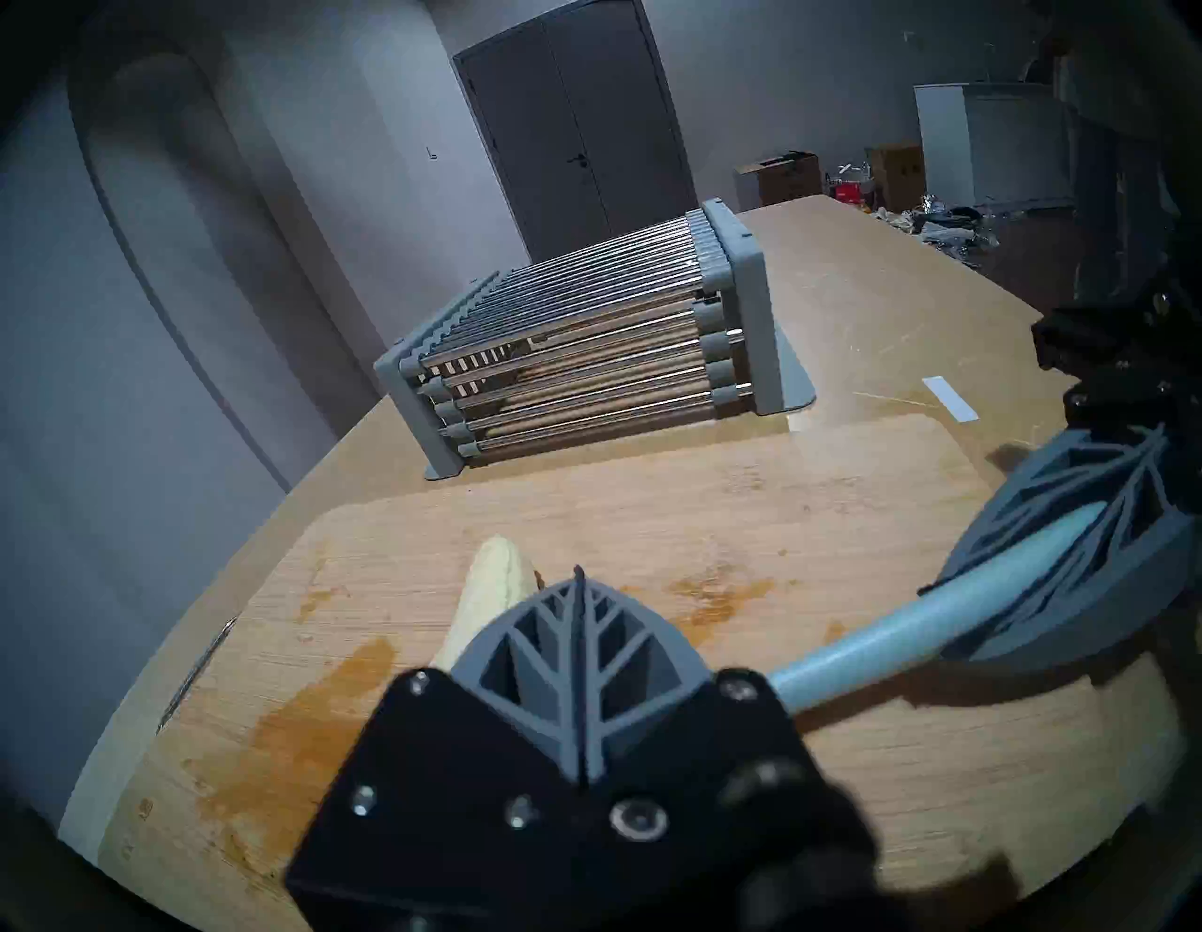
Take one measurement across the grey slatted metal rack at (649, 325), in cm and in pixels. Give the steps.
Actual size ≈ 22.4 cm
Opposite edges: (406, 419), (769, 299)
Size in the image = √((769 − 406)² + (419 − 299)²) = 382 px
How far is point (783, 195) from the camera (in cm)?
293.7
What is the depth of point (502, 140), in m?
3.627
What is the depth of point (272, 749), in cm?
15.1
